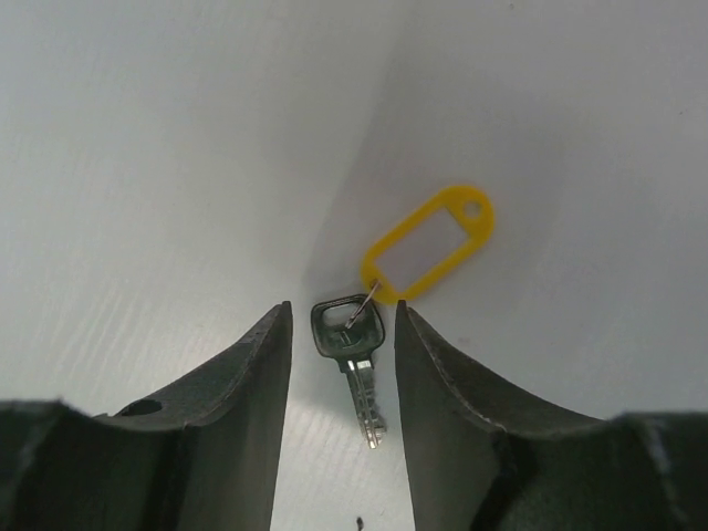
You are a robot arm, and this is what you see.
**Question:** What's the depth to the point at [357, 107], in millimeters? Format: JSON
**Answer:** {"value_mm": 160}

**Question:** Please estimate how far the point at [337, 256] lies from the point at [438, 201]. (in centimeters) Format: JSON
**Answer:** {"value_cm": 3.8}

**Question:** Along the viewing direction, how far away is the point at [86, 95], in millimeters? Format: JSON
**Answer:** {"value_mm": 173}

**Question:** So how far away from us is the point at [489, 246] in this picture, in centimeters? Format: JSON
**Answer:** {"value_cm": 15.7}

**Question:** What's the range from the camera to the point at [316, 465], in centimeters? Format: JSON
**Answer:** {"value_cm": 16.9}

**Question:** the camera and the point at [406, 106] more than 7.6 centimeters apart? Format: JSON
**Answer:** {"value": true}

